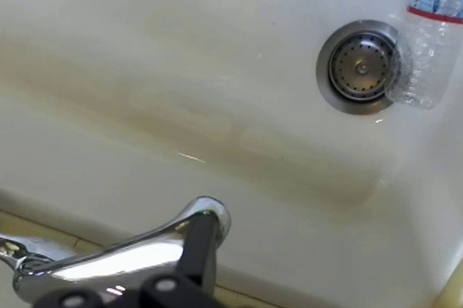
### From the viewpoint of someone looking back toward the camera, is the drain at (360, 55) on their right or left?
Options: right | left
left

### Swinging the camera left or right would put the drain farther from the centre of view. Which is it?
Options: left | right
left

